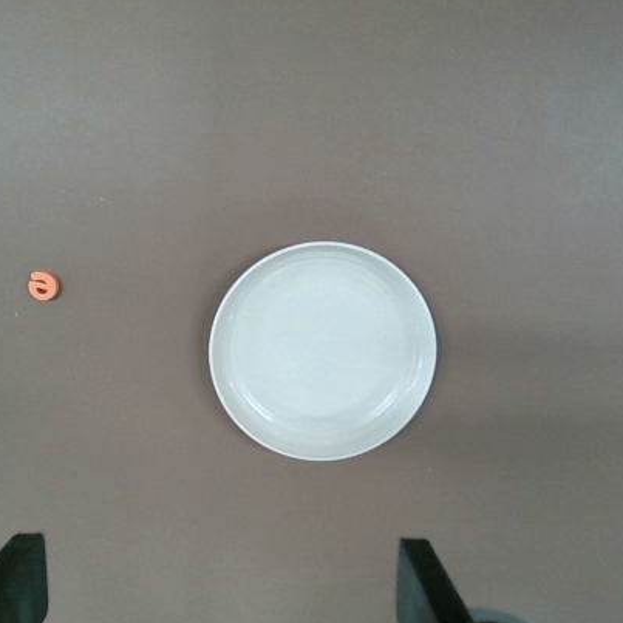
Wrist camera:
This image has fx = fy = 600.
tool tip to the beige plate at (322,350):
38.6 cm.
